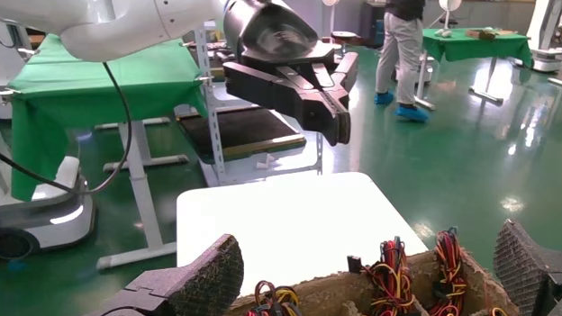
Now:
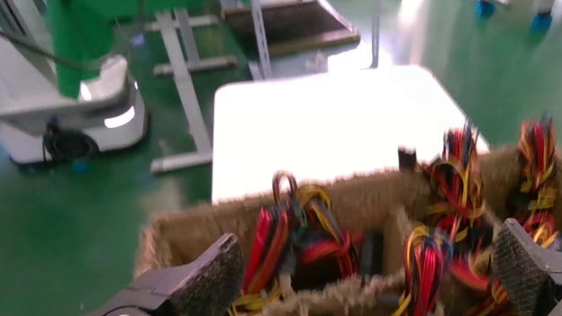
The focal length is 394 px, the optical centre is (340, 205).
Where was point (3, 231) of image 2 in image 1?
out of view
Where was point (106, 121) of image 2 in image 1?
[53, 221]
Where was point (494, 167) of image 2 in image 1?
[420, 265]
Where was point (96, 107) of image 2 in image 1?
[42, 205]
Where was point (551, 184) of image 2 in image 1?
[461, 276]
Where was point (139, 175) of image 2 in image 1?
[81, 272]
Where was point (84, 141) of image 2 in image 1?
[24, 240]
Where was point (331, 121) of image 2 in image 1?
[285, 220]
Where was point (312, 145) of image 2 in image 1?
[269, 243]
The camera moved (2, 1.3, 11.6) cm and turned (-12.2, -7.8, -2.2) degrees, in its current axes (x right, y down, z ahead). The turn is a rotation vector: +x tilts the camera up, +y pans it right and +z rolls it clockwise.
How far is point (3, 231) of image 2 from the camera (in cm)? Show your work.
Match in image 1: out of view, so can't triangulate
Estimated depth ≈ 166.8 cm
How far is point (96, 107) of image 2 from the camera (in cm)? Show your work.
Match in image 1: (42, 205)
Lens distortion: small
Corrected for the turn = (42, 205) rotated by (12.2, 7.8, 2.2) degrees = (115, 114)
Shift in x = 115 − 96 = 19 px
Pixels from centre = 115 − 340 = -225 px
Depth = (focal length × move right − pixels from centre × move ahead) ÷ shift = (394 × 2 − (-225) × 11.6) ÷ 19 = (788 − (-2610)) ÷ 19 = 3398 ÷ 19 = 178.8 cm
